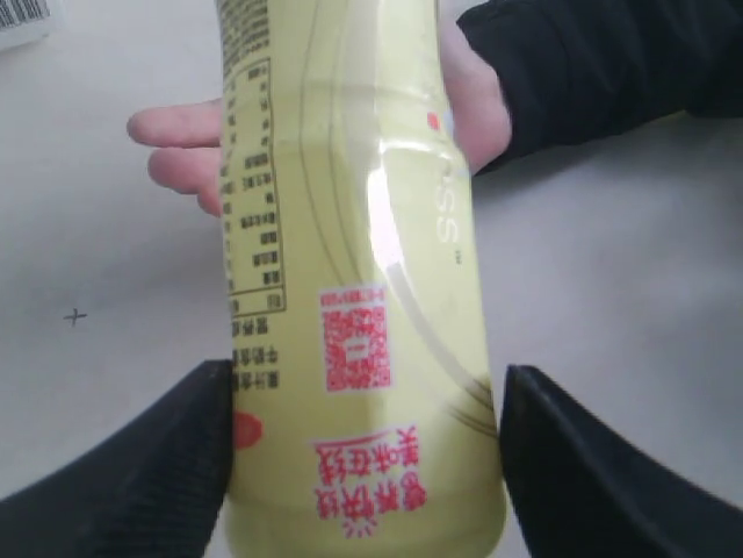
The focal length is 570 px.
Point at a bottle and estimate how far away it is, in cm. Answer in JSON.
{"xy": [367, 436], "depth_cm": 10.0}
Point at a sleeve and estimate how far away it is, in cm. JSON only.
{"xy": [589, 70], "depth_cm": 31.3}
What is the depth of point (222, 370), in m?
0.109
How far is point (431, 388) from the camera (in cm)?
10.5
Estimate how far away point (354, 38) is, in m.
0.111
